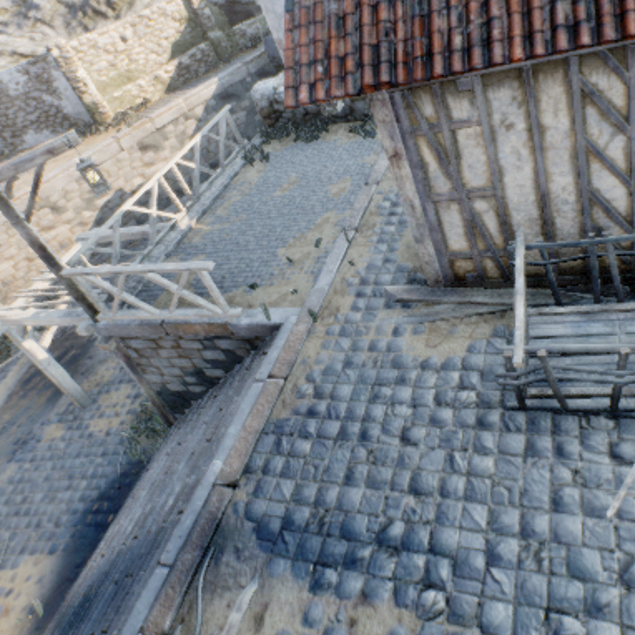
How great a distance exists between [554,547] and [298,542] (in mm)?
2315

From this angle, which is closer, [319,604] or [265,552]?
[319,604]

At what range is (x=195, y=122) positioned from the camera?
20.0 metres

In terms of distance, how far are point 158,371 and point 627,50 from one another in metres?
9.03

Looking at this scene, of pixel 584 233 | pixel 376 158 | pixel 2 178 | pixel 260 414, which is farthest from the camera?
pixel 376 158

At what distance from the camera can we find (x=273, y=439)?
6401mm

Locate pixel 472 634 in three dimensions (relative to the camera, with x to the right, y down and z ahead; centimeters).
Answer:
(121, 238, 430)

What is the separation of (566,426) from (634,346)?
1.20 meters

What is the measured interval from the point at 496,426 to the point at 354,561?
6.04ft

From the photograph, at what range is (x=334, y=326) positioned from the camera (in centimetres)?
739

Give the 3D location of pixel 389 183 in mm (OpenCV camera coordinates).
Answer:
(1379, -2536, 9669)

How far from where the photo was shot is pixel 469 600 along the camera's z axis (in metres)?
4.46

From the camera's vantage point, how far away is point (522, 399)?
5.15 meters

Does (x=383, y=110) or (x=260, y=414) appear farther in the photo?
(x=260, y=414)

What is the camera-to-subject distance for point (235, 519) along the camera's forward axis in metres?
5.85

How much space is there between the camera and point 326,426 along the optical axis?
20.5 ft

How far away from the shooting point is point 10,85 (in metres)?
20.5

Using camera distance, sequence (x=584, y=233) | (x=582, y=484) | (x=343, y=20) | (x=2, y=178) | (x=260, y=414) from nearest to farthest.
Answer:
(x=582, y=484)
(x=343, y=20)
(x=584, y=233)
(x=260, y=414)
(x=2, y=178)

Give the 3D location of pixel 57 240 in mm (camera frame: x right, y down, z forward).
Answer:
(-8579, -2689, 18314)

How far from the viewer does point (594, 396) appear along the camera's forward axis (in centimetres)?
507

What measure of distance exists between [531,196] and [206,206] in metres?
7.73

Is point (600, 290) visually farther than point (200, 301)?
No

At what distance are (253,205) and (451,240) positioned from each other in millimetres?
5655
